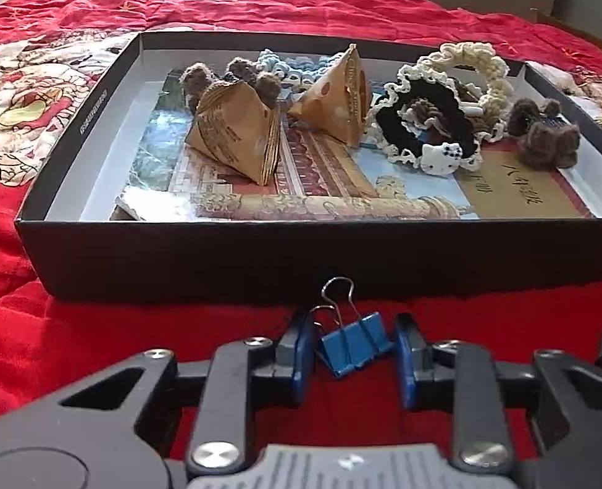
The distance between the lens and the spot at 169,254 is 16 cm.
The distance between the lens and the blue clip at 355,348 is 15 cm.
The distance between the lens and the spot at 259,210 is 21 cm.
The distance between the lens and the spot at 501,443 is 6 cm.
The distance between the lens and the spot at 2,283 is 17 cm.
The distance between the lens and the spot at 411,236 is 16 cm.
